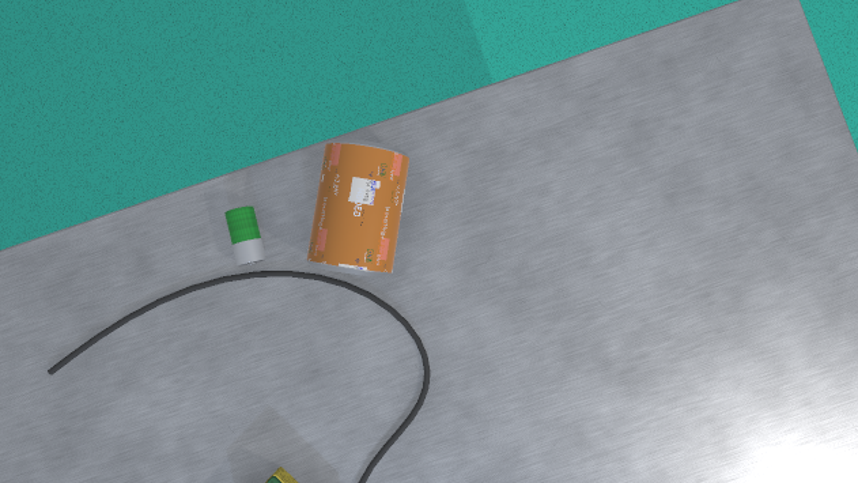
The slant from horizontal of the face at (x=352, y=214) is 2°.
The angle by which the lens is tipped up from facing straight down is 2°.
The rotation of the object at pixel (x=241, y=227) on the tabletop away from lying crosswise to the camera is 76°.
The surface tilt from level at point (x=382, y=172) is 32°.
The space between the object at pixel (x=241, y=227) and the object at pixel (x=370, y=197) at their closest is 4.6 centimetres.
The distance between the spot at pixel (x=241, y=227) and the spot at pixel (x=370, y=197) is 13.0 centimetres.
